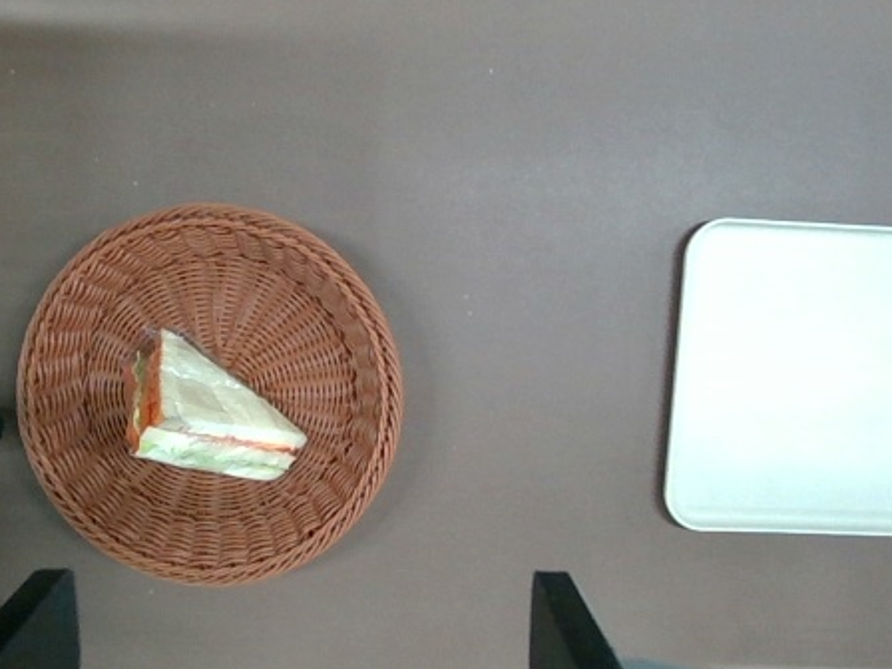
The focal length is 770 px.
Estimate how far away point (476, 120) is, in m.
0.63
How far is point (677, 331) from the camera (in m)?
0.65
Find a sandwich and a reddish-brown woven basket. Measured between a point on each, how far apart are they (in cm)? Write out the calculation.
Sandwich: pixel (196, 419), depth: about 52.8 cm
Reddish-brown woven basket: pixel (235, 279), depth: about 61.8 cm
Gap in the image plane: about 10.2 cm
Depth gap = 61.8 - 52.8 = 9.0 cm
Distance = sqrt(gap in the image plane^2 + depth gap^2) = sqrt(10.2^2 + 9.0^2) = 13.6 cm
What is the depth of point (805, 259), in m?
0.64
